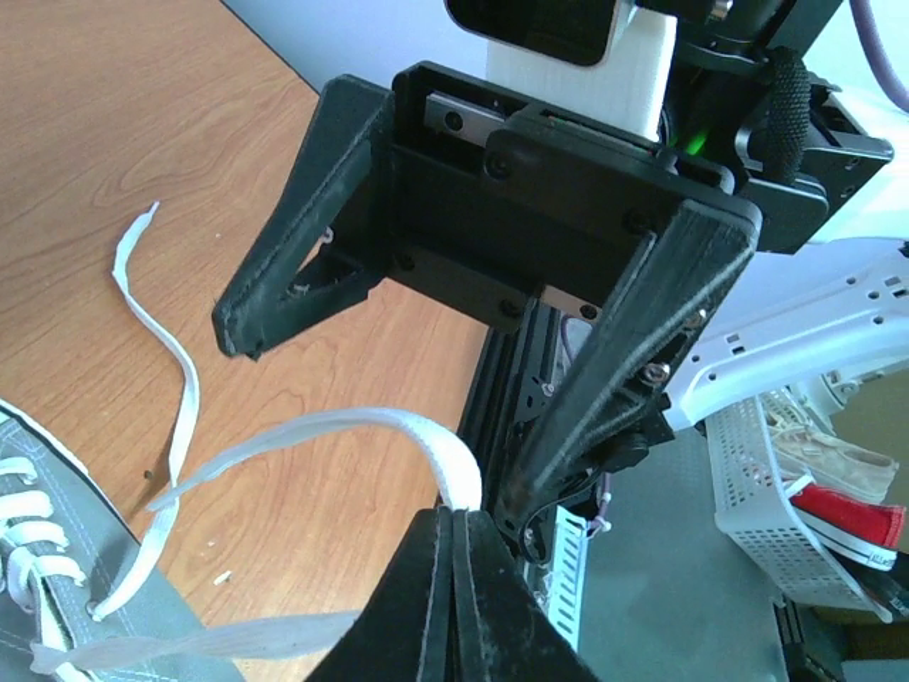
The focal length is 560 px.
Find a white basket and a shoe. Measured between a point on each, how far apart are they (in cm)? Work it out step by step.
White basket: at (756, 515), depth ≈ 69.2 cm
Shoe: at (862, 532), depth ≈ 66.0 cm
Difference across the image ≈ 11.1 cm
Depth difference = 69.2 - 66.0 = 3.2 cm
Total distance = √(difference across the image² + depth difference²) = √(11.1² + 3.2²) = 11.6 cm
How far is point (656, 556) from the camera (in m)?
0.602
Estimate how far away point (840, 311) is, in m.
0.379
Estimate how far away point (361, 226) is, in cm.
15.9
